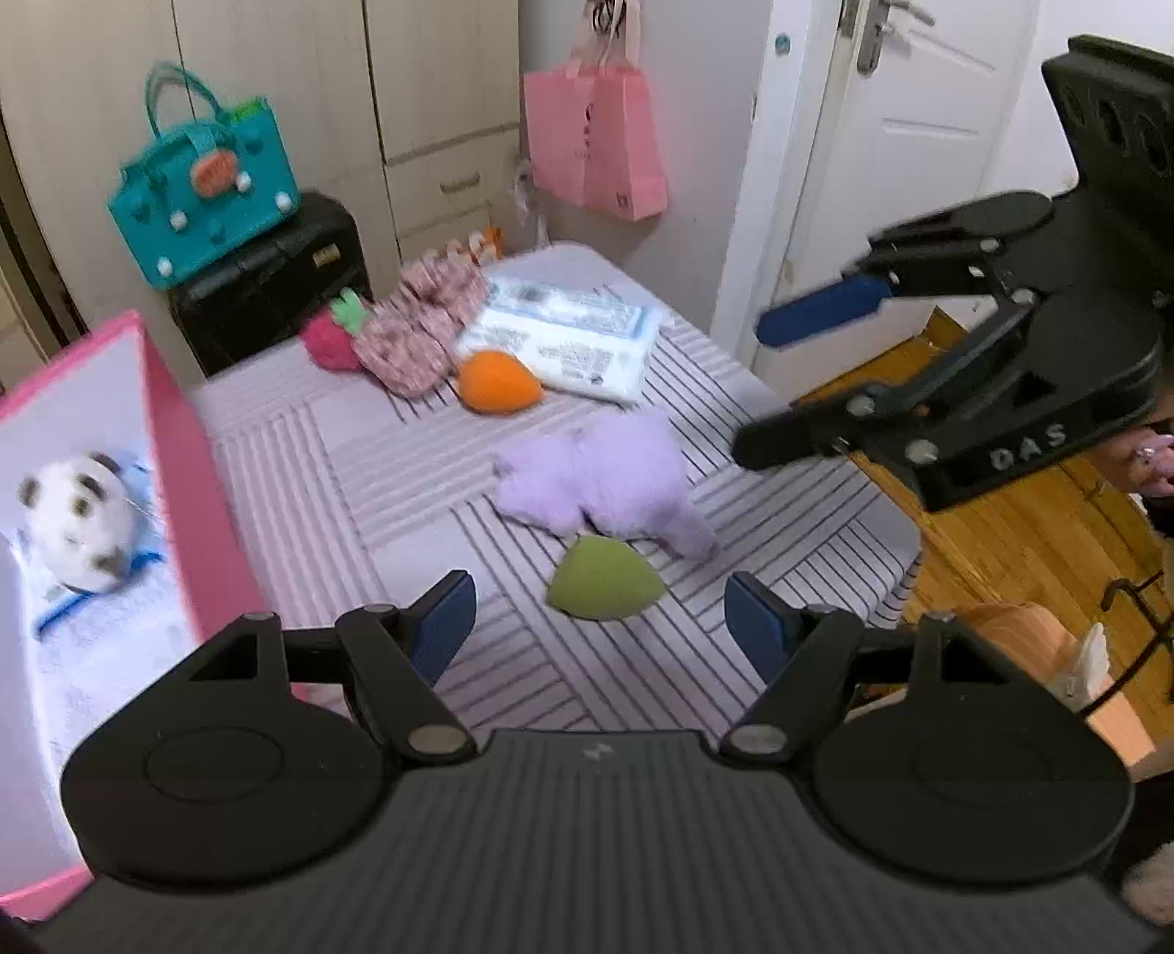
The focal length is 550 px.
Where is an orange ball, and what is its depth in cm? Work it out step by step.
Location: (495, 382)
Edge pixels: (458, 382), (538, 382)
Span in pixels = 538 - 458 = 80 px
Real span ≈ 5.0 cm
Distance from the camera = focal length × real span / span in pixels = 550 × 5.0 / 80 = 34.4 cm
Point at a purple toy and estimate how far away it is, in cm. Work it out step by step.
Location: (613, 472)
Edge pixels: (497, 454), (689, 487)
Span in pixels = √((689 - 497)² + (487 - 454)²) = 195 px
Real span ≈ 10.4 cm
Distance from the camera = focal length × real span / span in pixels = 550 × 10.4 / 195 = 29.3 cm
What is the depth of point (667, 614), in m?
0.269
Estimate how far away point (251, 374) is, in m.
0.364
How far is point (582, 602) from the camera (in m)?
0.250
